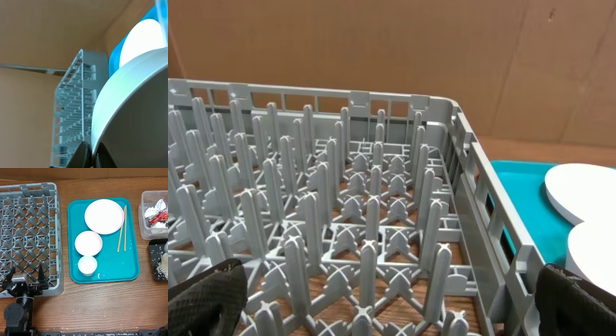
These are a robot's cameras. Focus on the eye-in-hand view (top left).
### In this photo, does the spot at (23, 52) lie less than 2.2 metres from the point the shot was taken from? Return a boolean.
true

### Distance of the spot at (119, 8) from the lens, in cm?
60.7 centimetres

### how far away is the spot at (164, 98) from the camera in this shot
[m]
0.122 metres

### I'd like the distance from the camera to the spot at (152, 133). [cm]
13.3 centimetres

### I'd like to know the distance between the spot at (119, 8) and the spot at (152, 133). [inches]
22.2 inches

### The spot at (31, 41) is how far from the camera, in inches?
32.0 inches

